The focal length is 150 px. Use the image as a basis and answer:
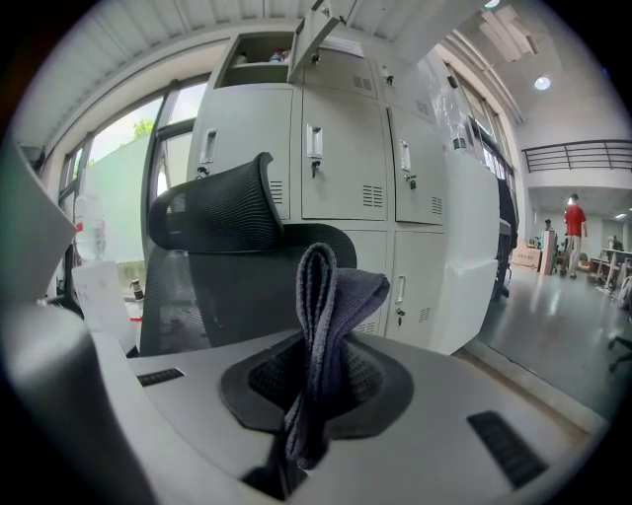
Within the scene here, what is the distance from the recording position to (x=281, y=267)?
221 mm

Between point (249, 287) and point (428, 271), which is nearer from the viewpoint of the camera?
point (249, 287)

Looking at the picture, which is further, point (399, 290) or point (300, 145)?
point (399, 290)

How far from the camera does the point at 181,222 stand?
0.788 feet

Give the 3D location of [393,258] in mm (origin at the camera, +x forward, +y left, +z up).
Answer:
(454, -237, -12)

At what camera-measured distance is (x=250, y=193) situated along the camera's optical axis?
0.17 metres

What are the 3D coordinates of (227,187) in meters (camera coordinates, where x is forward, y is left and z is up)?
(0.208, 0.149, 0.109)

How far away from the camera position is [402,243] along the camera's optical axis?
0.46 meters

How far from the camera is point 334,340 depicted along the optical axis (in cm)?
8.6

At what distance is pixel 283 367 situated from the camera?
7.2 centimetres

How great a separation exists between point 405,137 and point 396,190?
22.3cm

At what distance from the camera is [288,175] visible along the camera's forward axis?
0.36m

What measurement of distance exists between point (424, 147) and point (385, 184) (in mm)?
276

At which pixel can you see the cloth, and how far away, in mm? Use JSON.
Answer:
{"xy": [326, 317], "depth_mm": 86}

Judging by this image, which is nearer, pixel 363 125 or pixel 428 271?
pixel 363 125

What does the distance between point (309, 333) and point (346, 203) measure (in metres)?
0.38

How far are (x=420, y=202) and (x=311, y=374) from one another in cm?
57.6

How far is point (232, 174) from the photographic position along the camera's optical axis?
0.693 ft
